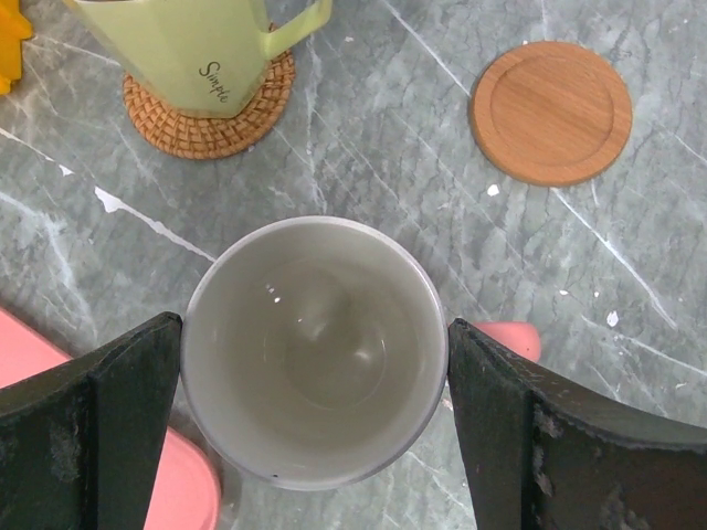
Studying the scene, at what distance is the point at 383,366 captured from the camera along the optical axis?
17.1cm

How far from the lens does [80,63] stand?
0.302m

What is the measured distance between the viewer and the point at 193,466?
24.8 cm

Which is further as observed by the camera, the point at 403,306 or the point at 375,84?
the point at 375,84

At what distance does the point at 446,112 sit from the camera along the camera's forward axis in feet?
0.943

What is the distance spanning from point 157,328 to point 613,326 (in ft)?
0.773

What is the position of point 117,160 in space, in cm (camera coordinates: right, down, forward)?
(-14.6, -6.4, 28.8)

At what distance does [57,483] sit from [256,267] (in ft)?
0.294

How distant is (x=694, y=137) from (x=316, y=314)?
0.822 feet

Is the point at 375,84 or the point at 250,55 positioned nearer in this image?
the point at 250,55

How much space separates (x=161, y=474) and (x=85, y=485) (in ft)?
0.607

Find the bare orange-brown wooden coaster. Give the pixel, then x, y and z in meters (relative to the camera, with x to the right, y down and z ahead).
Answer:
(550, 112), at (0.113, -0.088, 0.279)

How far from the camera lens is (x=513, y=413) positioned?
95mm

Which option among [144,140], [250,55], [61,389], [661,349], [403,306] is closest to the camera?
[61,389]

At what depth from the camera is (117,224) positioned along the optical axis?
28.0cm

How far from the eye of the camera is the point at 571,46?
285 mm

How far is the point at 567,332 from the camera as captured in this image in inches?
10.25

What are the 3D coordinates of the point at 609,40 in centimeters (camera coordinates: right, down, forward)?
(15.5, -13.6, 29.3)
